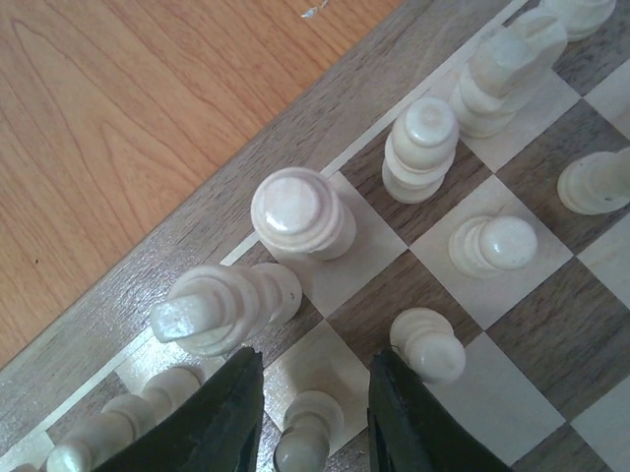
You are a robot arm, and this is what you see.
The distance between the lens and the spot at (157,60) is 5.9 inches.
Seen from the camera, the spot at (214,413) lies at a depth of 2.5 inches.
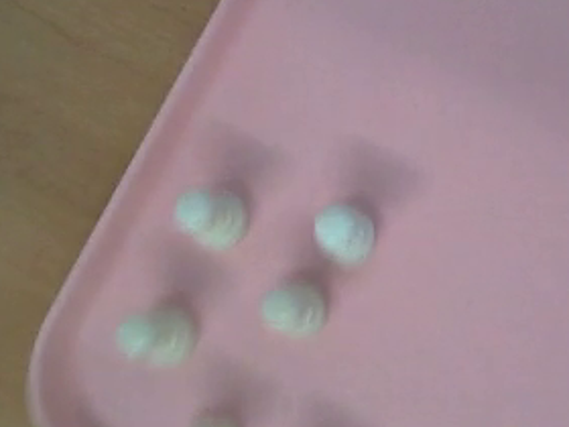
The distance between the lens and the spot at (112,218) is 9.4 inches.
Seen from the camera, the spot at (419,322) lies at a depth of 8.8 inches.
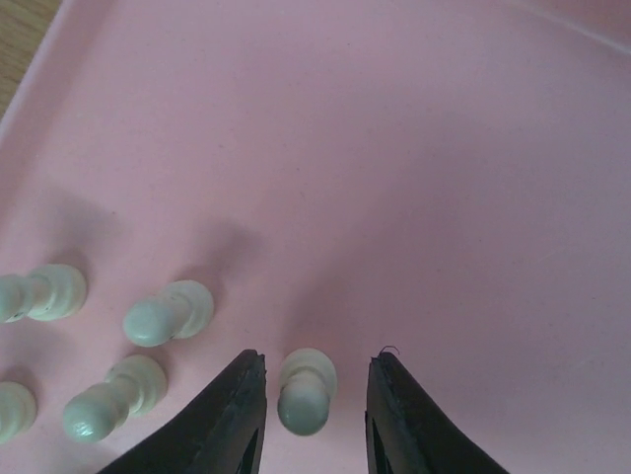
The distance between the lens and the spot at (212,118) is 4.4 inches.
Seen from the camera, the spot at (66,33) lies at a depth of 4.2 inches.
